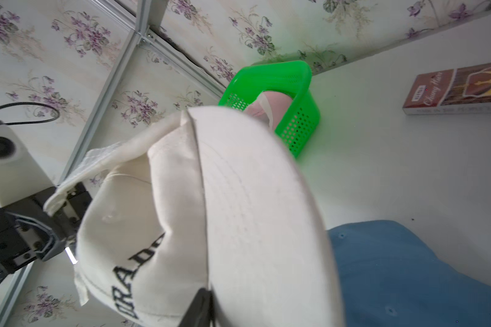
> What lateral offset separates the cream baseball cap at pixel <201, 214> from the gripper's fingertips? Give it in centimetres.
left by 1.7 cm
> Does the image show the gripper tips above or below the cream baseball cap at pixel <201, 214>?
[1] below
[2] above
1
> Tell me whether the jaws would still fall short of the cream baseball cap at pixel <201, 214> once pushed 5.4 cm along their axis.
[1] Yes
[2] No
2
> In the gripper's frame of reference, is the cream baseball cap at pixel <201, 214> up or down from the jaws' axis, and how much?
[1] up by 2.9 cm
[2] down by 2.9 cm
1
